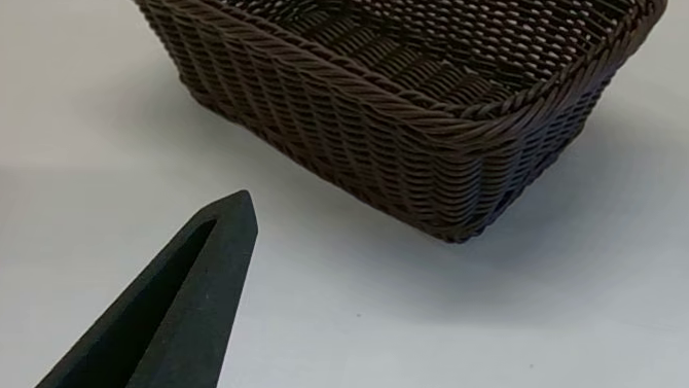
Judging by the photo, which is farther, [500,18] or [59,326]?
[500,18]

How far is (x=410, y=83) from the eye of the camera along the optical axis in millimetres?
458

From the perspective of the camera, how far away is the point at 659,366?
28.3 centimetres

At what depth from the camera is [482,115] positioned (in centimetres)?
28.4

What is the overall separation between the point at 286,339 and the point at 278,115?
0.440 ft

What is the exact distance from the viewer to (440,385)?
28.8cm

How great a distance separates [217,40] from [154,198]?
9.8 cm

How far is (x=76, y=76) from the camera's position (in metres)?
0.507

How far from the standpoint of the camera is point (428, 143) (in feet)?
0.967

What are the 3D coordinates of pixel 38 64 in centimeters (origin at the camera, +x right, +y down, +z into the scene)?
(-21.7, -9.2, 52.5)

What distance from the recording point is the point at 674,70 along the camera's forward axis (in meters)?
0.467

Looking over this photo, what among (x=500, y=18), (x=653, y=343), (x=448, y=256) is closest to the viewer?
(x=653, y=343)

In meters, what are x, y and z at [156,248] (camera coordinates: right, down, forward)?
(-0.096, 0.029, 0.366)

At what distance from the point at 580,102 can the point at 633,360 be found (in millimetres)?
136

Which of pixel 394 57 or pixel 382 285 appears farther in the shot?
pixel 394 57

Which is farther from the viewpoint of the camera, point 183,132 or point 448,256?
point 183,132

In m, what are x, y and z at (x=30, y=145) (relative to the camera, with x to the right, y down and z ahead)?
(-0.192, -0.029, 0.449)

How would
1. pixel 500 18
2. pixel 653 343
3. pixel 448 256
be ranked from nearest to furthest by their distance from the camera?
pixel 653 343 → pixel 448 256 → pixel 500 18

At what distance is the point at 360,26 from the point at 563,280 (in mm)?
276

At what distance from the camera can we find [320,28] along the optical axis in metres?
0.518

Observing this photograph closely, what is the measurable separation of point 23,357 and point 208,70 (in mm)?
186

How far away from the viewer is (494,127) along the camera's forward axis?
0.910ft

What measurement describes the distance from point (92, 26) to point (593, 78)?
412 millimetres
